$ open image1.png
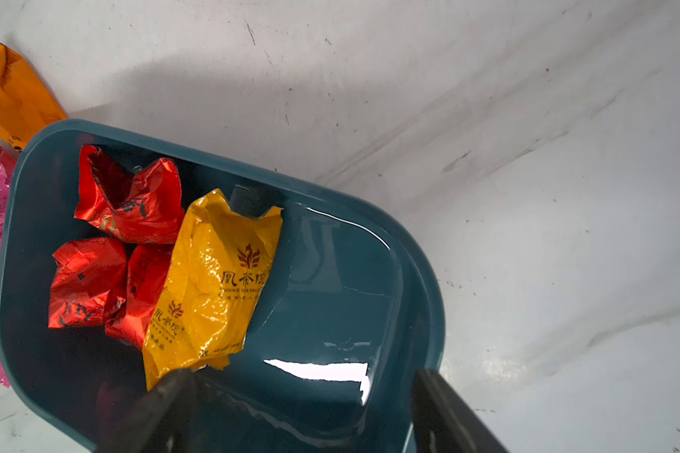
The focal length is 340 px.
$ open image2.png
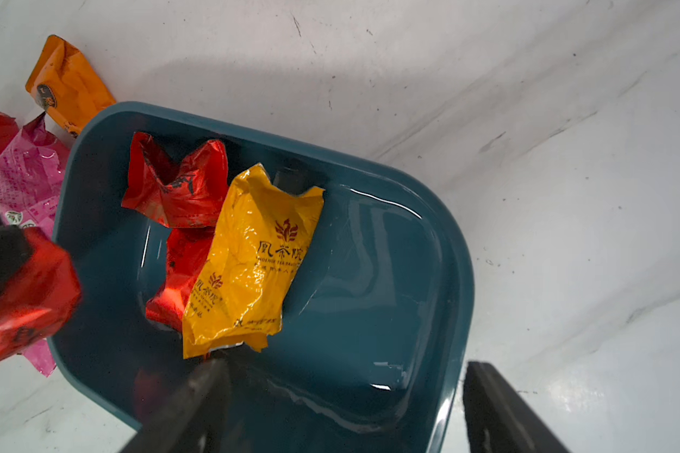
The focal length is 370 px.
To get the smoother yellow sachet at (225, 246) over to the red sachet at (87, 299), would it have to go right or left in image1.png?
Left.

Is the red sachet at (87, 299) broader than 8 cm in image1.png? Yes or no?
No.

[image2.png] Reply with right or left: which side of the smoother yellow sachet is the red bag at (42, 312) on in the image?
Left.

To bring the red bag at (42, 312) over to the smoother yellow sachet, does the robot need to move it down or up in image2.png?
Up.

